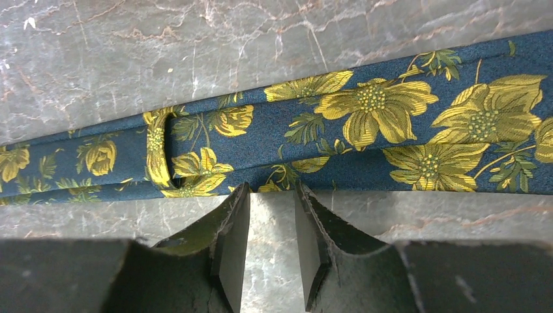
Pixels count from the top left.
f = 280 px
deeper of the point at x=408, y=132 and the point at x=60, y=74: point at x=60, y=74
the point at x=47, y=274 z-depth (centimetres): 3.2
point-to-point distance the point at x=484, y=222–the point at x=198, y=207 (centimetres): 15.1
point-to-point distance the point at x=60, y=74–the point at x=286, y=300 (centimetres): 21.6
